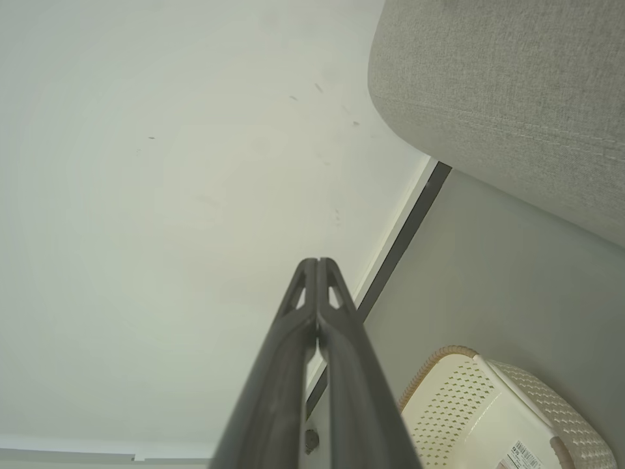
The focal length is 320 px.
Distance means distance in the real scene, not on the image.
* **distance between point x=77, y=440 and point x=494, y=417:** 113.0 cm
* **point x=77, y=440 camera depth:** 91.5 cm
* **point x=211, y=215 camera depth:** 66.5 cm
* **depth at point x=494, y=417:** 47.2 cm
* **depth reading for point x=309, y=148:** 63.0 cm
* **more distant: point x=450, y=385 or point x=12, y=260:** Point x=12, y=260
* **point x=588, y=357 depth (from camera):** 37.7 cm
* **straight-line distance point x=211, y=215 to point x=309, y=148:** 23.9 cm
